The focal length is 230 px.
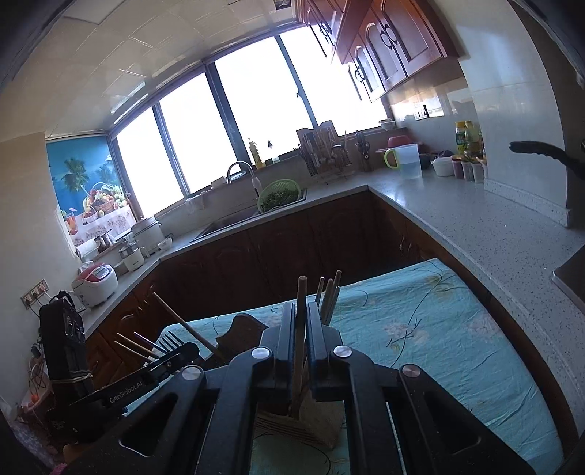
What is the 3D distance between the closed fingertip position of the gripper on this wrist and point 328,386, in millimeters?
65

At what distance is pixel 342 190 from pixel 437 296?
0.851m

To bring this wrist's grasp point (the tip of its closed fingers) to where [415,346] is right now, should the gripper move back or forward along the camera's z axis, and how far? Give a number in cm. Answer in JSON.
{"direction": "forward", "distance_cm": 14.7}

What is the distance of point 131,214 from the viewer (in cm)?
179.2

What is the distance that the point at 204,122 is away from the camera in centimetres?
155.5

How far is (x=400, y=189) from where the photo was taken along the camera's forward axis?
2.629ft

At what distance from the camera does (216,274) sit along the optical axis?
1.309 meters

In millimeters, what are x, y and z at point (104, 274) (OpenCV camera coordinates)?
(-1064, 138, 898)

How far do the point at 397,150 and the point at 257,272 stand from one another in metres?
0.980

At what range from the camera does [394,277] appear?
1.448 ft

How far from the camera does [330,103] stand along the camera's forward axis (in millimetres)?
1452

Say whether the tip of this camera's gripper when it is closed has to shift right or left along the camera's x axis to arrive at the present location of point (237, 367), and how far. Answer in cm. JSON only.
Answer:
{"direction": "left", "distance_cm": 2.1}

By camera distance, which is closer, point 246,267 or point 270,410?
point 270,410

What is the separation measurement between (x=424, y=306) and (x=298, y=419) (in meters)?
0.295

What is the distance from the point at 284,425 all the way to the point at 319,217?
1.034 meters

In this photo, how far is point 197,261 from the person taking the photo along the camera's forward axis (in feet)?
4.215

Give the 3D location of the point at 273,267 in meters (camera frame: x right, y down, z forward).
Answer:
(-0.132, 0.098, 1.262)

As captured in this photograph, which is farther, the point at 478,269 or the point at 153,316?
the point at 153,316

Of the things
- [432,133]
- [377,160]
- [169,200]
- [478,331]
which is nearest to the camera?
[478,331]

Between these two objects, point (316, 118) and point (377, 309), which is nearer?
point (377, 309)

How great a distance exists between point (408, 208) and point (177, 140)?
6.324 ft

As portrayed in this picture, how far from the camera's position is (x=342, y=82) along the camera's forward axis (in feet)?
4.488

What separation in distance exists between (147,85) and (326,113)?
1.667m

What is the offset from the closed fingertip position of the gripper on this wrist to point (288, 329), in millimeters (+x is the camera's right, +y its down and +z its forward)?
(-5, -1, -34)

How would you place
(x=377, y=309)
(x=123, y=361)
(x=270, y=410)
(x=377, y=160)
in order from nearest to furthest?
(x=270, y=410), (x=377, y=309), (x=123, y=361), (x=377, y=160)

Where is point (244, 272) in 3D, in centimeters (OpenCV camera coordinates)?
(-30.6, 13.3, 128.9)

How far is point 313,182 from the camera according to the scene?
153.2cm
